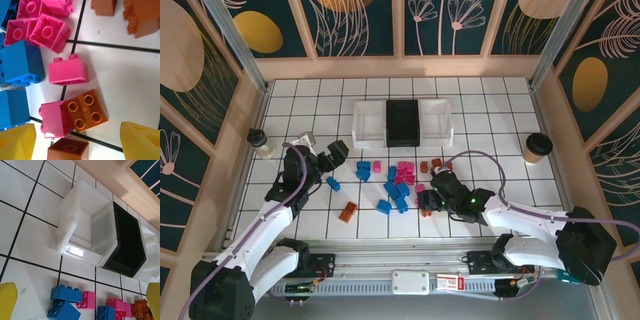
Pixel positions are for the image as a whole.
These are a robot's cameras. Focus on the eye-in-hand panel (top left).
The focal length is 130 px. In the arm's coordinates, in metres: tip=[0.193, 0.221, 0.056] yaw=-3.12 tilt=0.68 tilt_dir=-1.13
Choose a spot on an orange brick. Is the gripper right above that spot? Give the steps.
Orange brick: pixel (86, 109)
Going straight down, the gripper lands at: (85, 124)
Offset right in the image ≈ 0.000 m
Offset up in the image ≈ 0.013 m
Image right, in the arm's axes = (cos(yaw), sin(yaw)) = (cos(-3.12), sin(-3.12)) = (-1.000, -0.022)
Image up, in the arm's axes = (-sin(yaw), cos(yaw)) = (0.022, -1.000)
Move = offset right × image right + offset up × image up = 0.000 × (-1.000, -0.022) + 0.013 × (0.022, -1.000) = (0.000, -0.013) m
Target = tip + move = (0.193, 0.221) + (0.000, -0.013) = (0.193, 0.208) m
Length of the move = √(0.000² + (-0.013)²) = 0.013 m
Lined up (within 0.02 m)? 0.013 < 0.02, so yes
